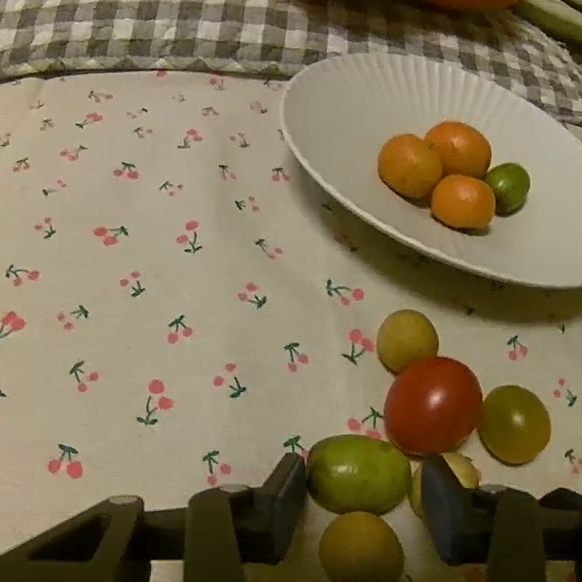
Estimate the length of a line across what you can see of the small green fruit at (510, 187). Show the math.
Actual size ≈ 3.0 cm
Endpoints: (501, 163), (519, 211)
Apparent size = sqrt((519 - 501)^2 + (211 - 163)^2) = 51 px
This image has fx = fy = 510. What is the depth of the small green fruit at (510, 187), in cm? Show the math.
Distance from the camera = focal length * actual size / apparent size = 510 * 3.0 / 51 = 30.0 cm
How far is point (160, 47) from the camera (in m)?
0.284
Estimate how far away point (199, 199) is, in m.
0.234
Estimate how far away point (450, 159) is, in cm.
27.1
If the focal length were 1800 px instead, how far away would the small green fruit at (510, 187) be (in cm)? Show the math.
Distance from the camera = focal length * actual size / apparent size = 1800 * 3.0 / 51 = 105.9 cm
